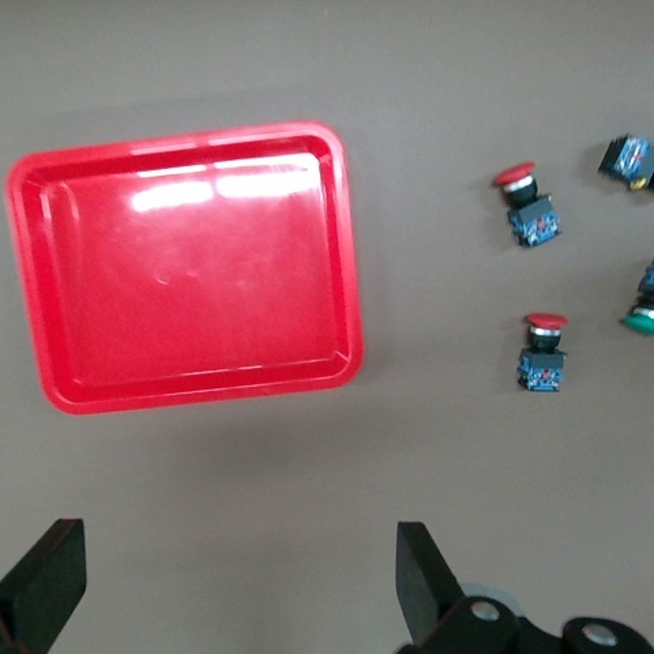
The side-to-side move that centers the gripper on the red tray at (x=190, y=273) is 3.1 inches to the left.
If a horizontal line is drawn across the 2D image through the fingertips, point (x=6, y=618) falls below it.
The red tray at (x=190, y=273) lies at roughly 21.6 inches from the camera.
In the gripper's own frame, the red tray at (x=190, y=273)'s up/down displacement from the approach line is 3.5 inches up.
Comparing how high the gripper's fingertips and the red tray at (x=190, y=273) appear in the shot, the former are lower.
